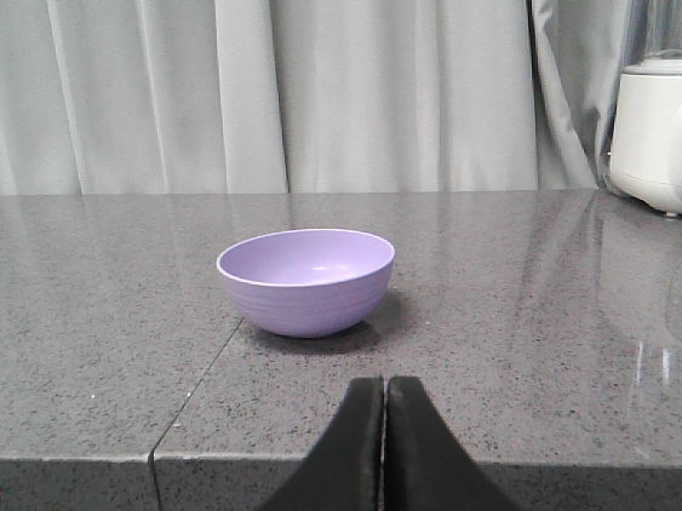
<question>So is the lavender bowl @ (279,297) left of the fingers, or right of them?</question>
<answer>Should be left.</answer>
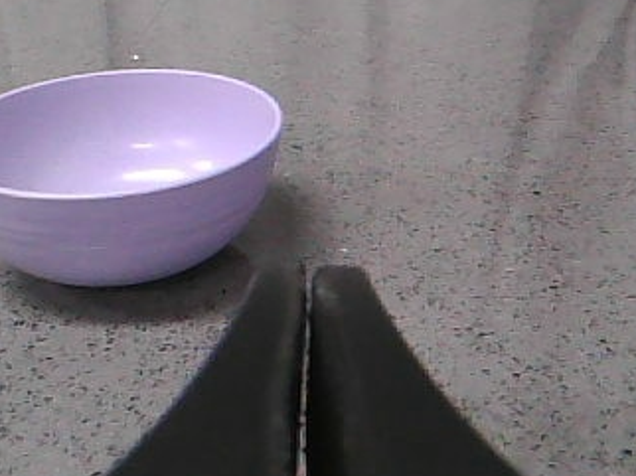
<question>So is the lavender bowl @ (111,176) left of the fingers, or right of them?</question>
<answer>Should be left.</answer>
